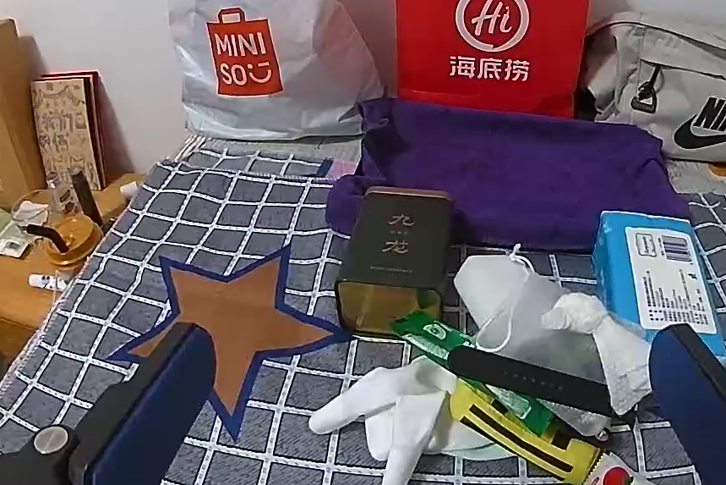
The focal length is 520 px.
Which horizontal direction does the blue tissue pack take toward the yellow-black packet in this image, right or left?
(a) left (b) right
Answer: a
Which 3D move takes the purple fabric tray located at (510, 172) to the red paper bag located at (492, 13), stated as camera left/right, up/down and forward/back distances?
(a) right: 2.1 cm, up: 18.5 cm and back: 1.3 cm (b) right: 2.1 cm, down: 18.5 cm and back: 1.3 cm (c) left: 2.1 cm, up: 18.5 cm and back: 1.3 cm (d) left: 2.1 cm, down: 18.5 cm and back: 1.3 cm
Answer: c
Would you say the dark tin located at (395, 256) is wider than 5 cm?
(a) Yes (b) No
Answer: a
